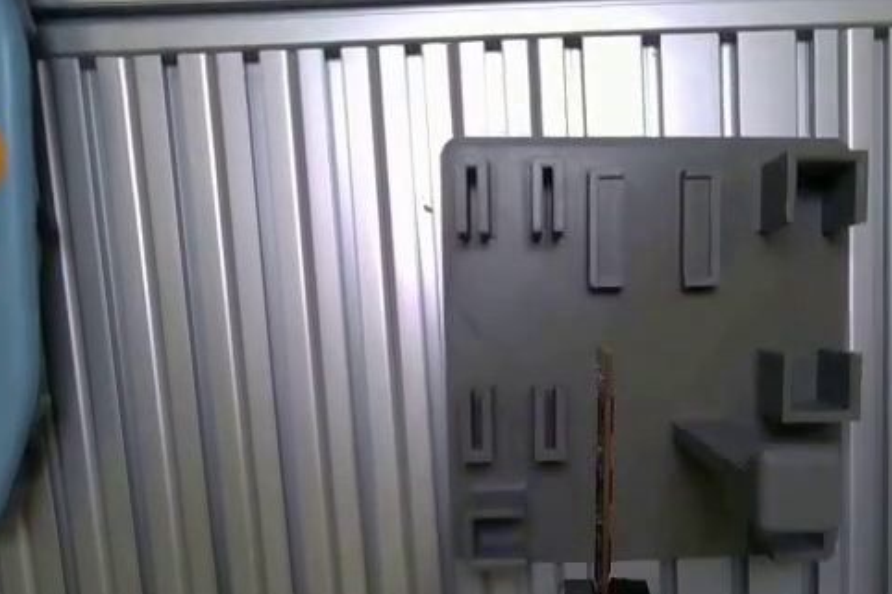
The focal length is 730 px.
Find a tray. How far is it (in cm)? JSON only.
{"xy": [693, 328], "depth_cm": 37.3}
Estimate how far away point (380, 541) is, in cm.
38.7
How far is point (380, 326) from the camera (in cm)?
37.4
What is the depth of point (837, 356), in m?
0.360
